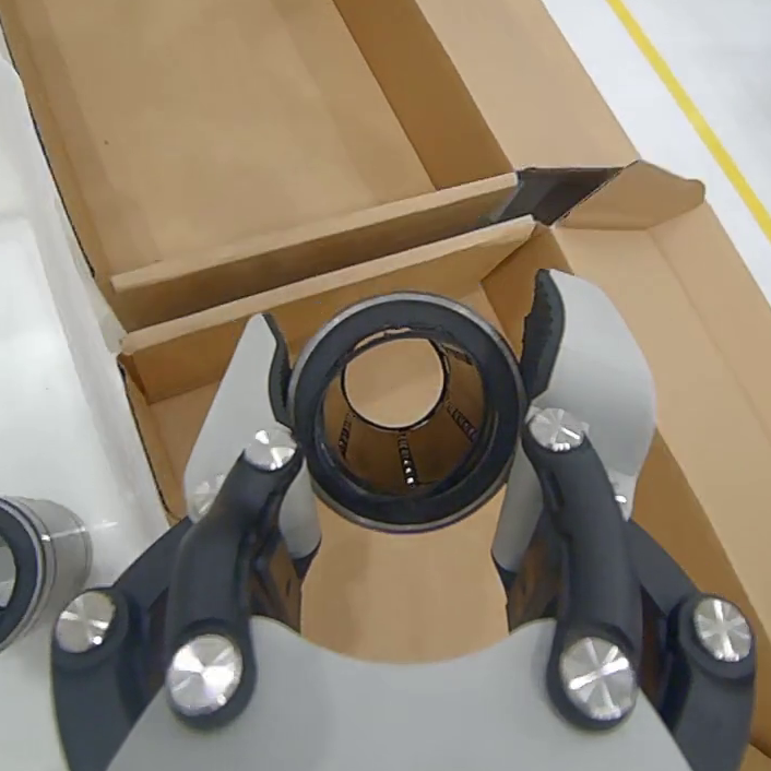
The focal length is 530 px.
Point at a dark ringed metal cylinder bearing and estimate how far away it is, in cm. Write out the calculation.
Pixel: (401, 506)
Edge pixels: (368, 301), (451, 525)
Span in the image = sqrt((451 - 368)^2 + (525 - 301)^2) = 239 px
Physical span: about 5.1 cm
Distance from the camera = focal length * physical span / span in the image = 530 * 5.1 / 239 = 11.3 cm
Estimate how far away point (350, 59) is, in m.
0.365
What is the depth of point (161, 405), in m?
0.247
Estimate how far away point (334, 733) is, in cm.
5.3
